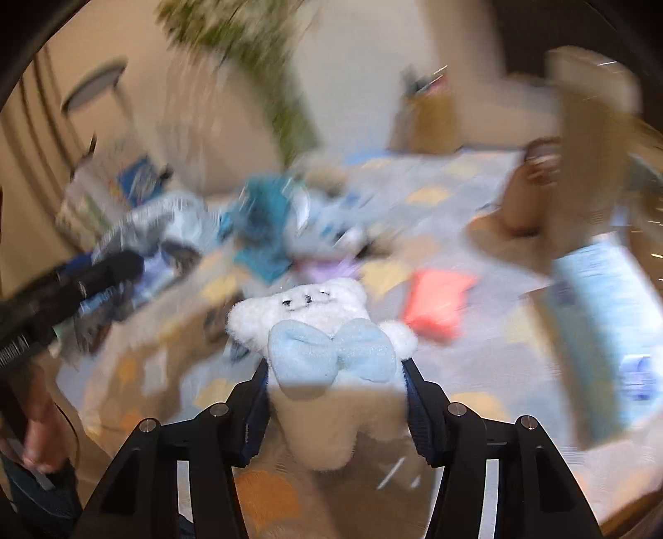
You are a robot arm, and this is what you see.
[request] Distance between the teal cloth pouch at (x=265, y=216) and the small brown bag at (x=526, y=195) please
Use inches. Leave out the unit.
[reply] 10.7
[request] I'm trying to tell which is farther from the camera, the patterned tablecloth at (x=435, y=199) or the pale blue bow at (x=327, y=336).
[reply] patterned tablecloth
[request] Of the two, the small brown bag at (x=526, y=195) and the teal cloth pouch at (x=265, y=216), which is closest to the camera?
[reply] small brown bag
[request] How far away does pixel (x=385, y=191) sit from the point where this was shot in inches? Leave out the unit.
[reply] 13.0
[request] What's the depth to pixel (x=412, y=475) in inches? Leave out the unit.
[reply] 4.8
